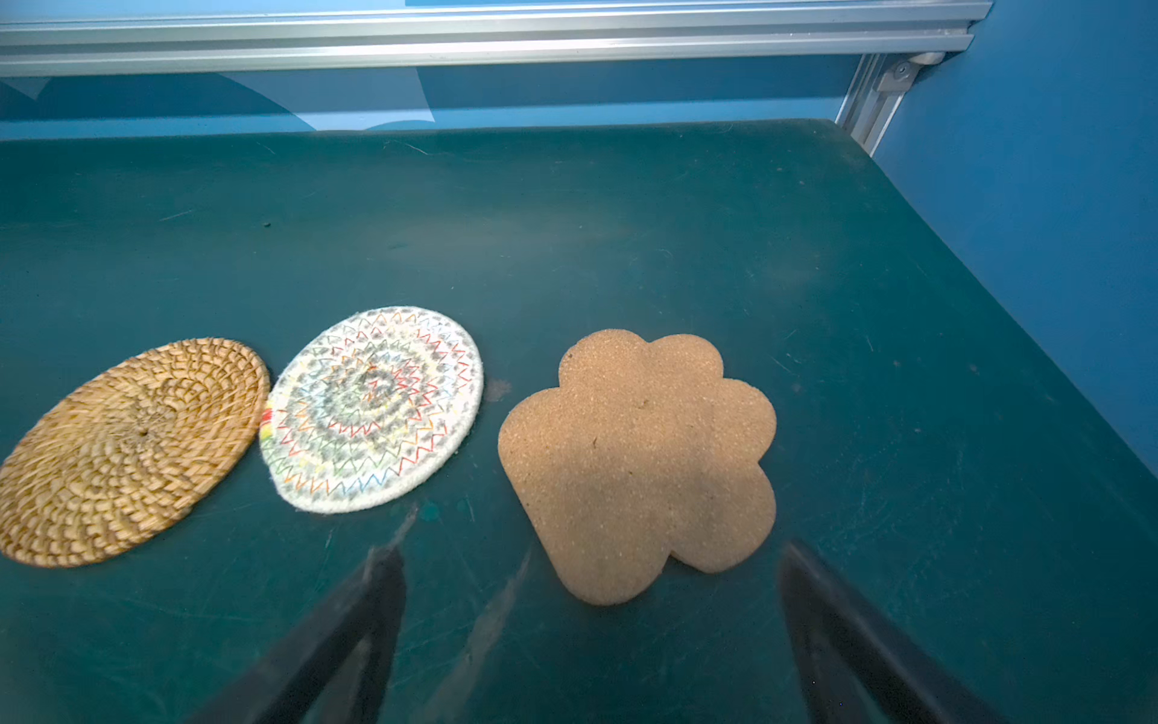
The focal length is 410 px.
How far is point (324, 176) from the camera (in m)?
0.336
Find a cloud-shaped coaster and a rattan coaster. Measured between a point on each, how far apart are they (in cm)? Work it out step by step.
Cloud-shaped coaster: at (633, 450), depth ≈ 18.2 cm
Rattan coaster: at (126, 454), depth ≈ 18.4 cm
Offset in the image plane ≈ 23.0 cm
Depth offset = 18.4 - 18.2 = 0.2 cm
Straight-line distance = sqrt(offset in the image plane^2 + depth offset^2) = sqrt(23.0^2 + 0.2^2) = 23.0 cm
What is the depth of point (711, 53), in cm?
30.9
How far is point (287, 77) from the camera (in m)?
0.363
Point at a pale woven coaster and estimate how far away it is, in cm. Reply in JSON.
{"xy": [371, 408], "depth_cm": 19.6}
